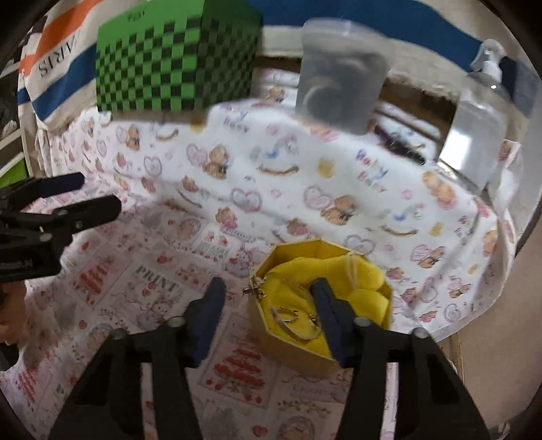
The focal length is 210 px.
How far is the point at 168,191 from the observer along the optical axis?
253 mm

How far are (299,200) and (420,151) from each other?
18.2 cm

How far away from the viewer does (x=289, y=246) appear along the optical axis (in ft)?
0.66

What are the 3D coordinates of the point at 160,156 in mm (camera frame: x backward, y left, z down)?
(-215, 131, -86)

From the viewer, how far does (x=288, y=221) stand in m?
0.22

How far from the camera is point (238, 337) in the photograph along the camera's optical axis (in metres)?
0.15

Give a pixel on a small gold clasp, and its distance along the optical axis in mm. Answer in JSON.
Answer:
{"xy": [252, 290], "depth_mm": 153}

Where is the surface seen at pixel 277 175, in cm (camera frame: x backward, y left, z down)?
(-19.4, -0.8, -5.1)

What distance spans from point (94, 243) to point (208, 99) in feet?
0.70

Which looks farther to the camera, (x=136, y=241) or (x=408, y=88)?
(x=408, y=88)

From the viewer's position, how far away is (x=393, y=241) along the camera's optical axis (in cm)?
18.5

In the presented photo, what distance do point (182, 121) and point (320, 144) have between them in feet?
0.46

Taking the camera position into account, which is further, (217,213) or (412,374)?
(217,213)

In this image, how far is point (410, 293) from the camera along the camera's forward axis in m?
0.23

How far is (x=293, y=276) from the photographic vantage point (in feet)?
0.61

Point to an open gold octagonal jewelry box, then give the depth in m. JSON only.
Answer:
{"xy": [298, 355], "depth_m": 0.120}

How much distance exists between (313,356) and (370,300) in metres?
0.07

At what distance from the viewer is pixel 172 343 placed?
60 millimetres

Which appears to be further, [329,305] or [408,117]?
[408,117]
